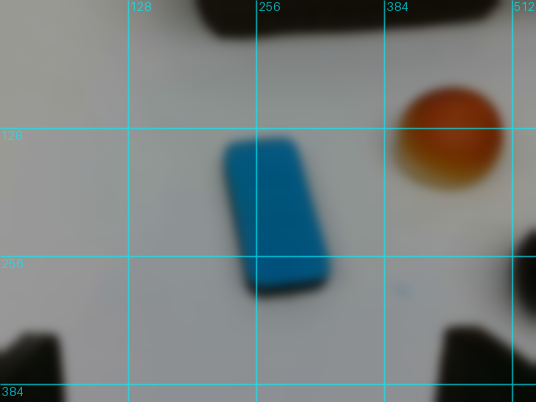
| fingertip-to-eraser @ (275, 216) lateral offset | 1.0 inches right |
